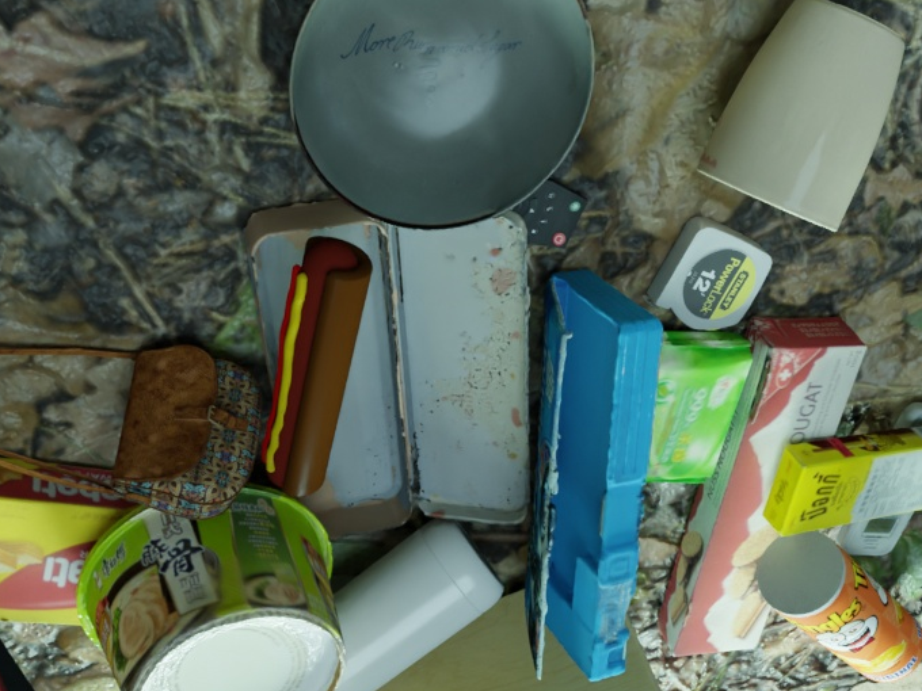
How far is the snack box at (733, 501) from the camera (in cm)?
86.9
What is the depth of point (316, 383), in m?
0.636
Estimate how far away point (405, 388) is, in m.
0.682
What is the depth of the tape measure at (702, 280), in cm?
75.7
